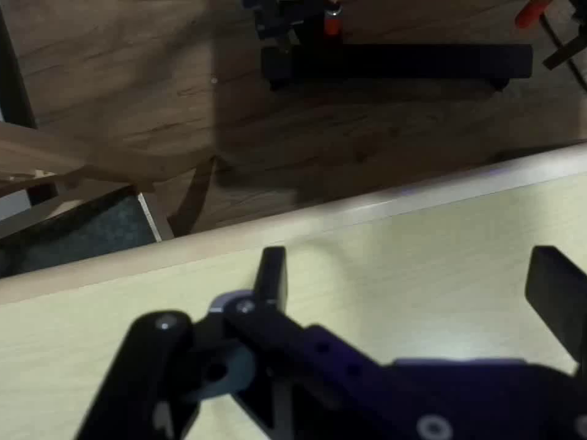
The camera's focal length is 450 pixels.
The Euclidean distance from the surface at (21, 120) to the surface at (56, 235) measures 74.2 centimeters.
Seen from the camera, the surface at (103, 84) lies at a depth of 147.2 centimeters.
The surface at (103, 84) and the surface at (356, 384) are 158.7 centimeters apart.
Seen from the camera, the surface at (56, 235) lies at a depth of 96.4 centimeters.
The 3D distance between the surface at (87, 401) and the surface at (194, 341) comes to 51.9 centimeters.
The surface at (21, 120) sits 149.9 centimeters from the camera.
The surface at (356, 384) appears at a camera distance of 8.1 centimeters.
